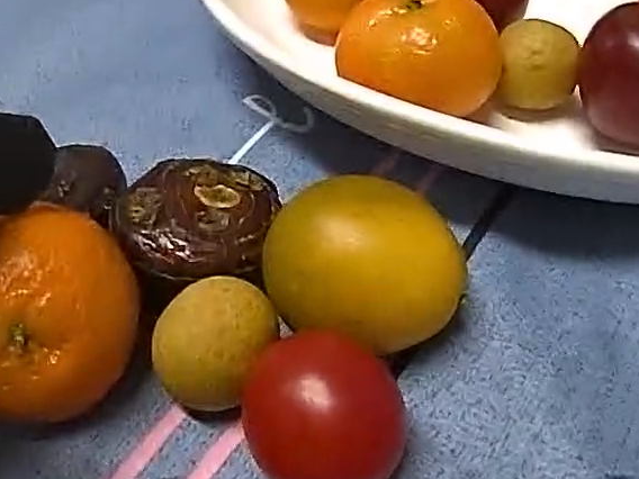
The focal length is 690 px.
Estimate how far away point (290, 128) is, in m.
0.20
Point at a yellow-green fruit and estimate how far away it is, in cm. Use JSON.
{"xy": [362, 265], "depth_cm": 13.1}
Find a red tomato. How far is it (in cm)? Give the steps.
Position in the image: (322, 417)
Edge pixels: (248, 444), (398, 387)
Span in the image = sqrt((398 - 248)^2 + (444 - 387)^2) = 160 px
Real span: about 2.8 cm
Depth = focal length * real span / span in the image = 690 * 2.8 / 160 = 12.1 cm
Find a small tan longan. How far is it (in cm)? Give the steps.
Position in the image: (215, 342)
Edge pixels: (176, 401), (243, 280)
Span in the image = sqrt((243 - 176)^2 + (401 - 280)^2) = 138 px
Real span: about 2.7 cm
Depth = focal length * real span / span in the image = 690 * 2.7 / 138 = 13.5 cm
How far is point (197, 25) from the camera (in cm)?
23.1
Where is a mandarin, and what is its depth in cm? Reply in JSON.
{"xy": [36, 310], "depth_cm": 11.3}
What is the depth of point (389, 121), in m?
0.15
